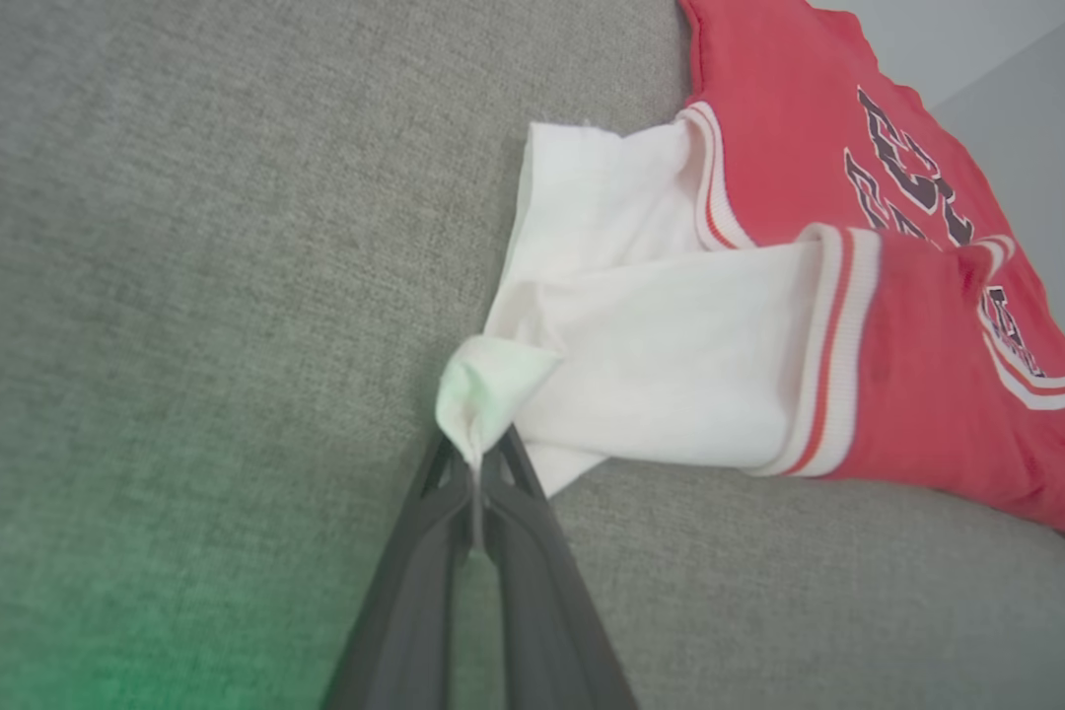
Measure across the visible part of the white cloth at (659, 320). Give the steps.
Actual size ≈ 7.4 cm
Edges: (505, 266), (800, 370)
Apparent size = √((800 - 505)² + (370 - 266)²) = 313 px
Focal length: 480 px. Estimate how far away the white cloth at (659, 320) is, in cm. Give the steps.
Distance from the camera = focal length · actual size / apparent size = 480 · 7.4 / 313 = 11.3 cm
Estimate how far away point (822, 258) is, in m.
0.107
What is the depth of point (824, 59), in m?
0.204
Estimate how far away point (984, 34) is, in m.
0.487
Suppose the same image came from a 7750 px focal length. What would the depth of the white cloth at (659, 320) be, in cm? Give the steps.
Distance from the camera = focal length · actual size / apparent size = 7750 · 7.4 / 313 = 183.2 cm
